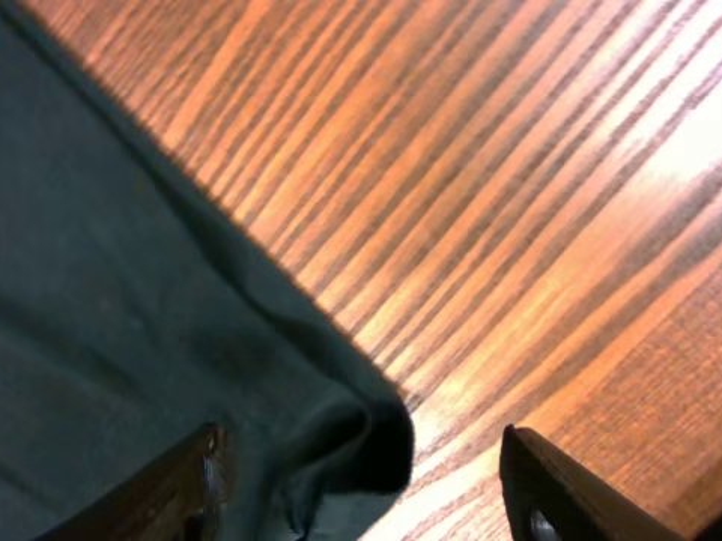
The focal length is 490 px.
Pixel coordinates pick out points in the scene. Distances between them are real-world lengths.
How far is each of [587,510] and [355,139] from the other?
0.10 m

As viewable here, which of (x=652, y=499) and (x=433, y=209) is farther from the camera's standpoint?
(x=652, y=499)

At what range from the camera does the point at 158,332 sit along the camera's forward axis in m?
0.14

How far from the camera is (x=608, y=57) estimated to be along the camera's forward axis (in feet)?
0.41

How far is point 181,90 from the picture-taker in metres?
0.12

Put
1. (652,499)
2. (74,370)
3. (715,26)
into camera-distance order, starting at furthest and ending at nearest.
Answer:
(652,499) > (74,370) > (715,26)

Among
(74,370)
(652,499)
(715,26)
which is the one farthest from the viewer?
(652,499)

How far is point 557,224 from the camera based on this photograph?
0.14 metres

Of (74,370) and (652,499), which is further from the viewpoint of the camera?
(652,499)

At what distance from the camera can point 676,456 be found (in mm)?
167

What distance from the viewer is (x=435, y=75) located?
0.12 meters

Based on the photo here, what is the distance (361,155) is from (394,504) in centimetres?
11.7

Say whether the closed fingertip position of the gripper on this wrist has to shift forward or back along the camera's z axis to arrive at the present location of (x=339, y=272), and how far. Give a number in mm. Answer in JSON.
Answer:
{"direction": "forward", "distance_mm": 43}

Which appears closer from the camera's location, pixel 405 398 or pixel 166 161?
pixel 166 161

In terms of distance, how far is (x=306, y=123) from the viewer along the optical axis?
0.410 feet

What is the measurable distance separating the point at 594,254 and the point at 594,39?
5.8 centimetres

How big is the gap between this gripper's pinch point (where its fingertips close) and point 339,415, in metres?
0.06

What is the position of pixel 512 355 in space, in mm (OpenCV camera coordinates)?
(47, 26, 150)

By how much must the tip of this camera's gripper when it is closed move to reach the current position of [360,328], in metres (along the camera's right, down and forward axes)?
(-0.001, -0.018, 0.049)

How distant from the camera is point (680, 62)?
0.411 ft

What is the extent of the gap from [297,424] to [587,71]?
0.428 feet

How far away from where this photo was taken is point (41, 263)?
13.2 centimetres

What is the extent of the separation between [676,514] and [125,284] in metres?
0.20

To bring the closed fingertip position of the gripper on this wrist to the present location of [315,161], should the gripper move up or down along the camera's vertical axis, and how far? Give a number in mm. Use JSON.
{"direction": "up", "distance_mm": 63}

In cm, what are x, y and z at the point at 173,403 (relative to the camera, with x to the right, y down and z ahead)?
(-5.7, 4.0, 14.8)

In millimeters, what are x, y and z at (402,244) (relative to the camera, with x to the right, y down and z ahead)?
(12, -7, 137)

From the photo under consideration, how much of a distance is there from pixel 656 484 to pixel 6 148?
22.6cm
